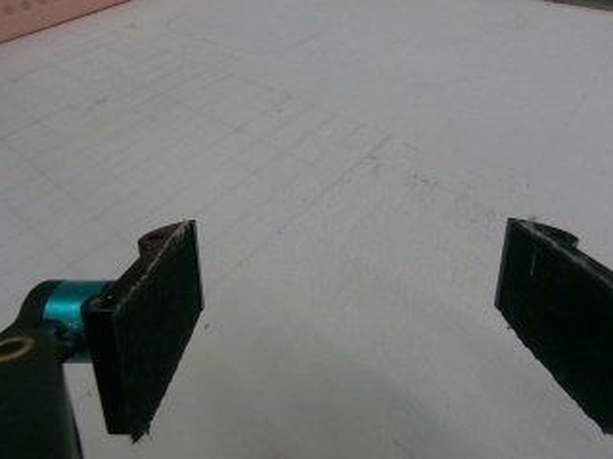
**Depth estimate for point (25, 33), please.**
About 38.1 centimeters from the camera.

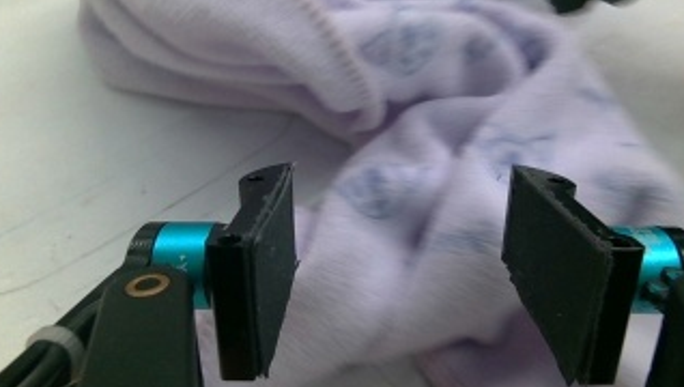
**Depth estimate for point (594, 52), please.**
About 27.4 centimeters from the camera.

